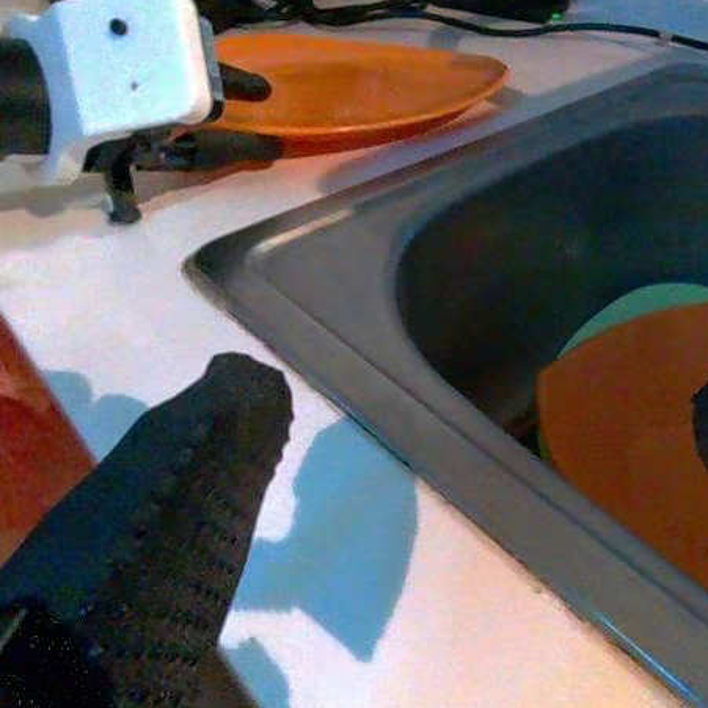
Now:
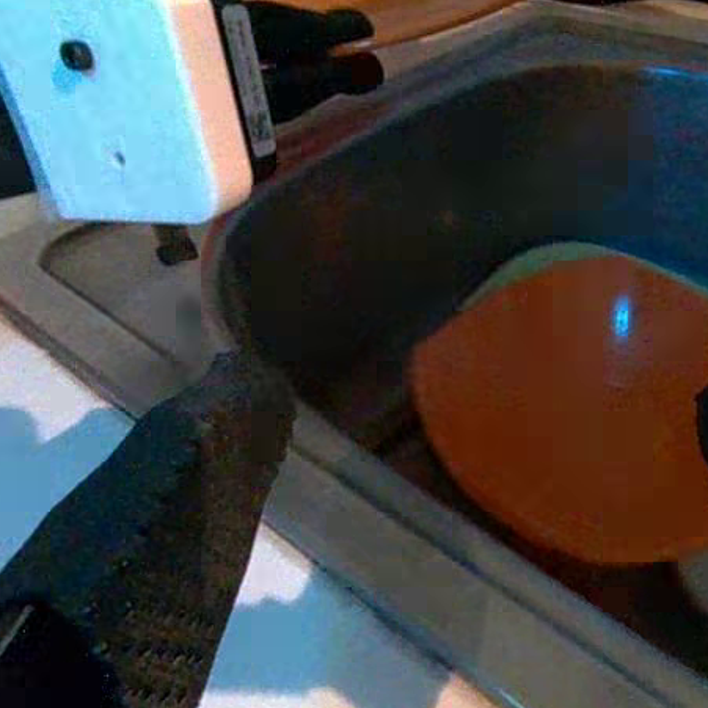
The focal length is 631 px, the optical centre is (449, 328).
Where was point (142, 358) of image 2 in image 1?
[348, 360]
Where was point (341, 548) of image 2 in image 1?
[529, 542]
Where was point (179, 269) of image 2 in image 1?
[367, 283]
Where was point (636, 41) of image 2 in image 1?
out of view
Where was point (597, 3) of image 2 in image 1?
out of view
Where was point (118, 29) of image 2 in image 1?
moved
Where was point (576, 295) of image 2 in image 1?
[696, 336]
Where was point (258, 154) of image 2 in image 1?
moved
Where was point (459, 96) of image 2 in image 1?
[602, 139]
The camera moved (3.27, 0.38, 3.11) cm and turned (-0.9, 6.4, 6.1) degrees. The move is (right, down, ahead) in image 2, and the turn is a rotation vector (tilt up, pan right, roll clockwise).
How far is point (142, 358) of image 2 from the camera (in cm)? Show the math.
Match in image 1: (348, 360)
Lens distortion: small
With the camera's turn undone = (348, 360) rotated by (0.9, -6.4, -6.1) degrees = (278, 365)
Shift in x = 278 - 142 = 136 px
Pixels from centre = 278 - 449 = -171 px
Depth = (focal length · move right - pixels from centre · move ahead) / shift = (631 · 3.27 - (-171) · 3.11) / 136 = (2063.37 - (-531.81)) / 136 = 2595.18 / 136 = 19.1 cm
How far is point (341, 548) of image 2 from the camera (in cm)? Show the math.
Match in image 1: (529, 542)
Lens distortion: small
With the camera's turn undone = (529, 542) rotated by (0.9, -6.4, -6.1) degrees = (479, 523)
Shift in x = 479 - 341 = 138 px
Pixels from centre = 479 - 449 = 30 px
Depth = (focal length · move right - pixels from centre · move ahead) / shift = (631 · 3.27 - 30 · 3.11) / 138 = (2063.37 - 93.3) / 138 = 1970.07 / 138 = 14.3 cm
